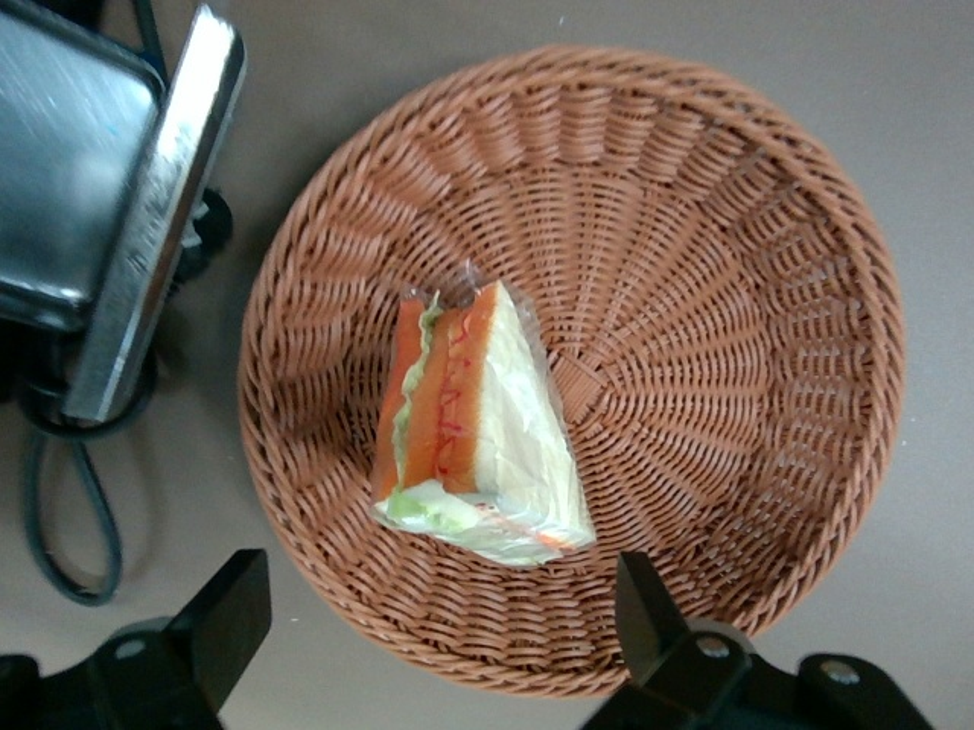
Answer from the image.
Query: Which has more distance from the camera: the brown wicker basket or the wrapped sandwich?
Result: The brown wicker basket
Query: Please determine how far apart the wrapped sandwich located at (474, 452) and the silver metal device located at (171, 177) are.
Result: 0.145 m
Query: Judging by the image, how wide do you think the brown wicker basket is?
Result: 0.290 m
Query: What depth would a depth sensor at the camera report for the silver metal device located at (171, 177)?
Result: 0.208 m
